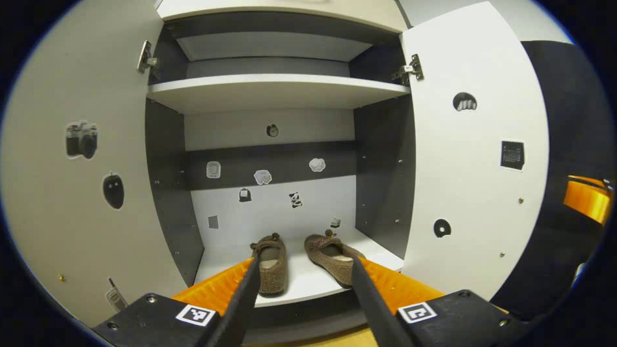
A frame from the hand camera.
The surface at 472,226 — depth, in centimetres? 24.3
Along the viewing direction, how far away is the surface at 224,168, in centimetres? 53.0
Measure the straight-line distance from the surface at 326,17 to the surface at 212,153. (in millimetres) 461
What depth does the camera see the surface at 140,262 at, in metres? 0.161
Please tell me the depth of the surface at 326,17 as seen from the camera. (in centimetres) 27.7
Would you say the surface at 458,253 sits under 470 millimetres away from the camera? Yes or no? yes
